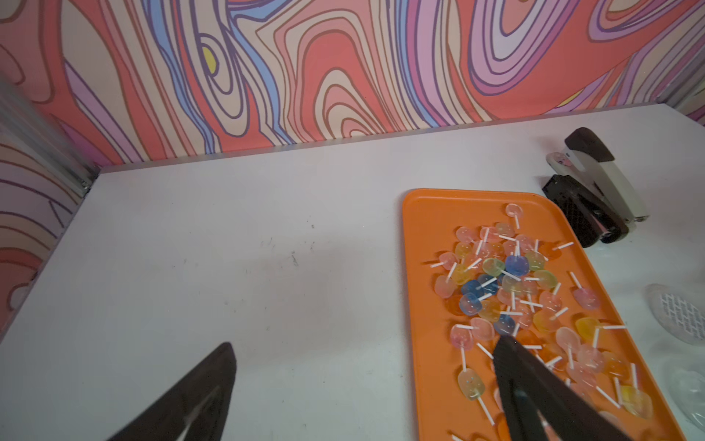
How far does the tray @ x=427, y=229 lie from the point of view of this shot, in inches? About 13.2 inches
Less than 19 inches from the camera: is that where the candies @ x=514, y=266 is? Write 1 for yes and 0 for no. 1
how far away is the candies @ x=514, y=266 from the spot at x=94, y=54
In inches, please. About 23.5 inches
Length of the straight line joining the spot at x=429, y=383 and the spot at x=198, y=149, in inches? About 19.3 inches
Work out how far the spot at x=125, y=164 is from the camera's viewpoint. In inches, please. About 17.3 inches
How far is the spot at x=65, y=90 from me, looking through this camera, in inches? About 13.8 inches
